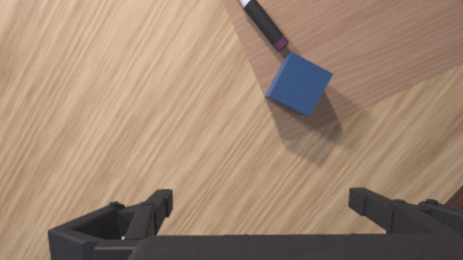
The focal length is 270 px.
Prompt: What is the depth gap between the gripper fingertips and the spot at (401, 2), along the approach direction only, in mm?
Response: 124 mm.

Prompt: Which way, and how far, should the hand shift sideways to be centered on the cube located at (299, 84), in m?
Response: Right by 0.046 m.

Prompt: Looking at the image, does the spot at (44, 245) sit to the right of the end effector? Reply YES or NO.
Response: NO.

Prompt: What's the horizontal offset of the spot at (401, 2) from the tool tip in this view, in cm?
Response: Right by 14.8 cm.

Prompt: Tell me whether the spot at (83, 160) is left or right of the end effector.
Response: Left.

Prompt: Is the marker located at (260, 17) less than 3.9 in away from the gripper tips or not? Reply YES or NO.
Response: NO.

